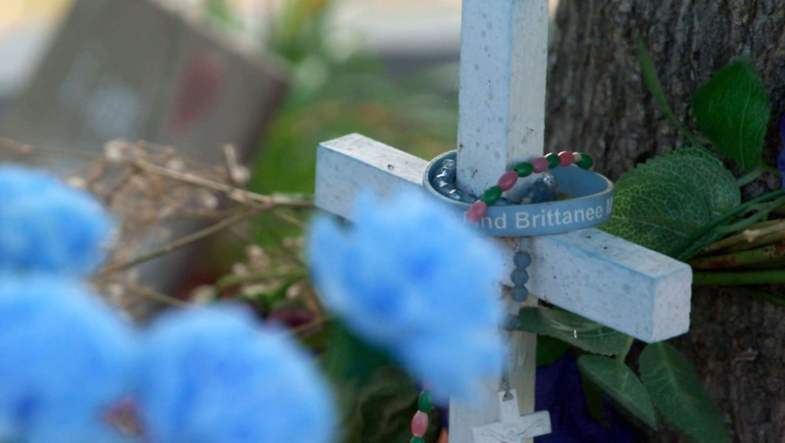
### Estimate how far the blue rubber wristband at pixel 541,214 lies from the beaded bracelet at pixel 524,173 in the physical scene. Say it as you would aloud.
two centimetres

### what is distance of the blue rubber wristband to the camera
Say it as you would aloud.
fifty-two centimetres

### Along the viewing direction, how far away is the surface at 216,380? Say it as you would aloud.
thirty centimetres

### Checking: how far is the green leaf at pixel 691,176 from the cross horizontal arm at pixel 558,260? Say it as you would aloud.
eight centimetres

